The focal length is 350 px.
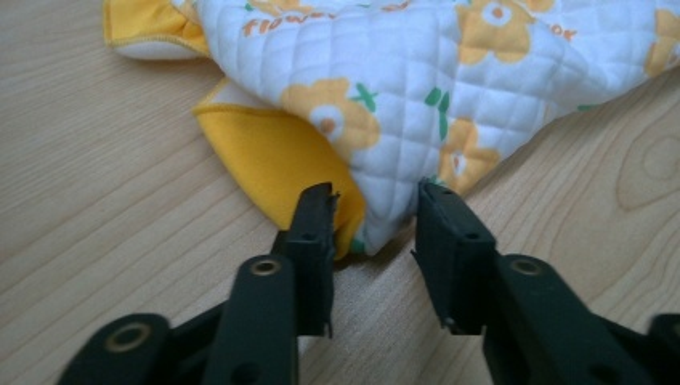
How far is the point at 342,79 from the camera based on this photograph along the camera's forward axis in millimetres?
82

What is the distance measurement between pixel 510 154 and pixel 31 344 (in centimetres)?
16.3

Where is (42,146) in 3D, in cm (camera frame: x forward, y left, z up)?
(13.5, 11.6, 1.8)

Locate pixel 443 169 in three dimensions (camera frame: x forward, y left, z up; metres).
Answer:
(0.094, -0.029, 0.006)

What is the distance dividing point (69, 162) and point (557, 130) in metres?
0.190

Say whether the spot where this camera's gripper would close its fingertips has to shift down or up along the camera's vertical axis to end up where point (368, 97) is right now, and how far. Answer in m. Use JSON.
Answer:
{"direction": "up", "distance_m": 0.029}

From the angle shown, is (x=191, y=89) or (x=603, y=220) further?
(x=191, y=89)

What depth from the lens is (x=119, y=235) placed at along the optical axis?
0.388 ft

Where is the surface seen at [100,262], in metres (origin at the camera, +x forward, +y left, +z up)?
(0.114, 0.079, -0.023)

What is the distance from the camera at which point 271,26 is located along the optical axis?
0.093 meters

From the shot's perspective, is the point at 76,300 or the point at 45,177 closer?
the point at 76,300

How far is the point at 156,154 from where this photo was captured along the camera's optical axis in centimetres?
13.3

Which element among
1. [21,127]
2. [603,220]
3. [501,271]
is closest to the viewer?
[501,271]

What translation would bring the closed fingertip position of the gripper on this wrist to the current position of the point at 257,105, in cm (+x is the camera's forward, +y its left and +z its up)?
(0.0, 3.7, 3.5)

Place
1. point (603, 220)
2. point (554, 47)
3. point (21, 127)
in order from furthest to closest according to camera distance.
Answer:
point (21, 127) → point (603, 220) → point (554, 47)

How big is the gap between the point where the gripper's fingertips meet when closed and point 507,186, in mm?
53

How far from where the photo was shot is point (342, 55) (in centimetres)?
8.4

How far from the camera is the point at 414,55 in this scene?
0.089 m

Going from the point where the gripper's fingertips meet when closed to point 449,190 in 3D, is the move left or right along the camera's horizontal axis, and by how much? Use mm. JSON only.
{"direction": "right", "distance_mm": 17}

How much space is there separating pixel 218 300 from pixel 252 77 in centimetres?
6.8

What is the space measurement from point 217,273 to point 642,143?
16.5 centimetres

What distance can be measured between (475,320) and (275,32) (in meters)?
0.085

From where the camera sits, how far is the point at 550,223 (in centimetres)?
11.8

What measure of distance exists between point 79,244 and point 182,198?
0.118ft

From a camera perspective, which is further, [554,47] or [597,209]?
[597,209]

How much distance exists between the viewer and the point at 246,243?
0.383 feet

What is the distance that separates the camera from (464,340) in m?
0.101
